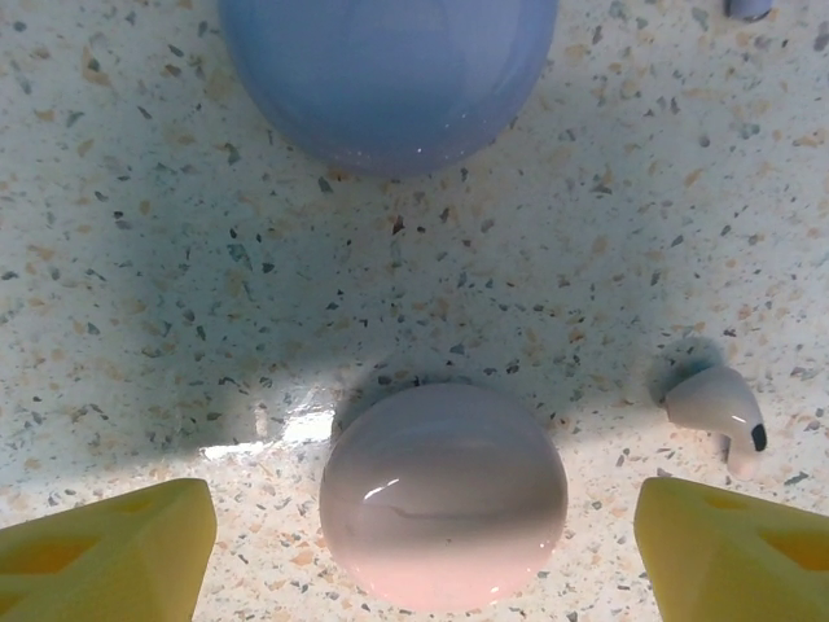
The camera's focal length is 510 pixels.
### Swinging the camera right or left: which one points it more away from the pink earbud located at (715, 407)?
left

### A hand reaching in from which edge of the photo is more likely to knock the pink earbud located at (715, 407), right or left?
right

